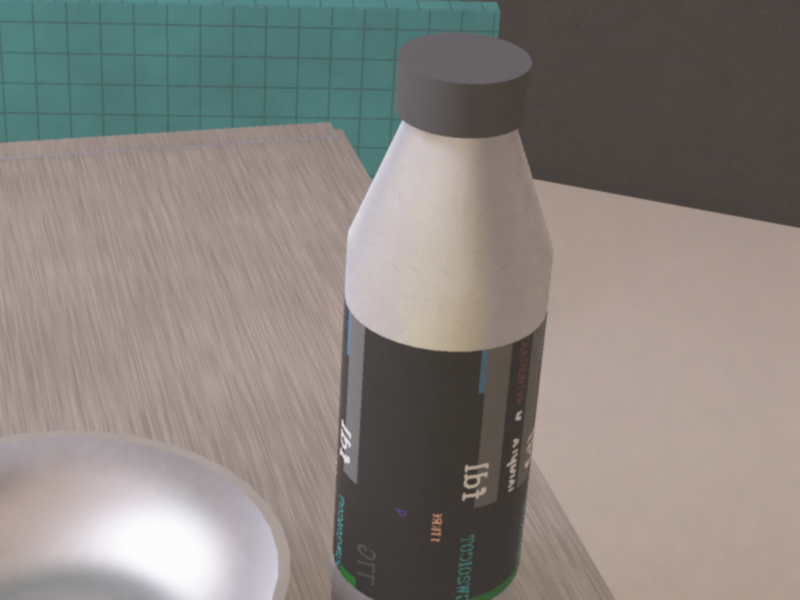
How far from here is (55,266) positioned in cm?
62.0

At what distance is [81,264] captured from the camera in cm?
62.2

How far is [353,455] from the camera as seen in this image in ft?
1.431

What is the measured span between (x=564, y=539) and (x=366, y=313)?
12.0 centimetres

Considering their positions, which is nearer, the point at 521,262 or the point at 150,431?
the point at 521,262

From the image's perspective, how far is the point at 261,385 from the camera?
56.1 centimetres

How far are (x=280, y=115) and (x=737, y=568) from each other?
1.584 metres

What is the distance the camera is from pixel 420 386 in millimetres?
414

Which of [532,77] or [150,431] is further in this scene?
[532,77]

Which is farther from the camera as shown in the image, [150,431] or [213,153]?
[213,153]

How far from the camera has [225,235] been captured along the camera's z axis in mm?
646

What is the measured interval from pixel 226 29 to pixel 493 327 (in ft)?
2.966

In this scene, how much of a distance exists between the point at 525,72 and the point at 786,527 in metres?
2.484

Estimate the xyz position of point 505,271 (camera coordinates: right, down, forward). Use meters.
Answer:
(0.024, -0.006, 0.403)

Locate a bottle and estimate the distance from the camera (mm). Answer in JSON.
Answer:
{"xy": [442, 336], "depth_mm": 407}

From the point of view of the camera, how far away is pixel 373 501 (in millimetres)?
436

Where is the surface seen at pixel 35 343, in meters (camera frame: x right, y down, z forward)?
(-0.118, 0.014, 0.575)

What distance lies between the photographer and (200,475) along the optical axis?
1.542ft
